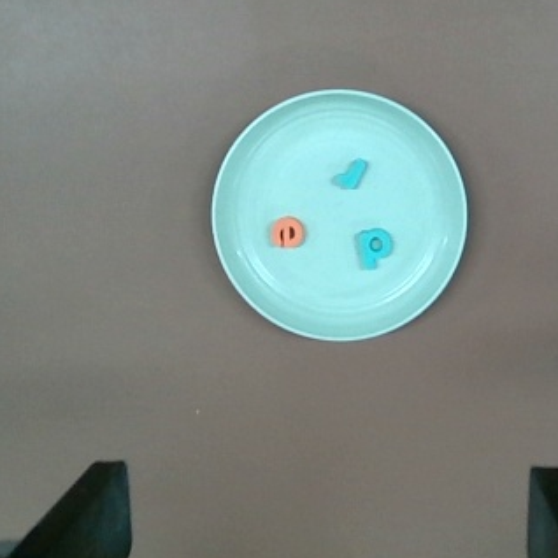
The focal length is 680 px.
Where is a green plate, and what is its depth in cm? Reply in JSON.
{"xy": [251, 286], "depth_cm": 54.8}
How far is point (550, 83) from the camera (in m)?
0.536
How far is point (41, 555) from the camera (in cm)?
11.3
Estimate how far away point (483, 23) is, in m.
0.528
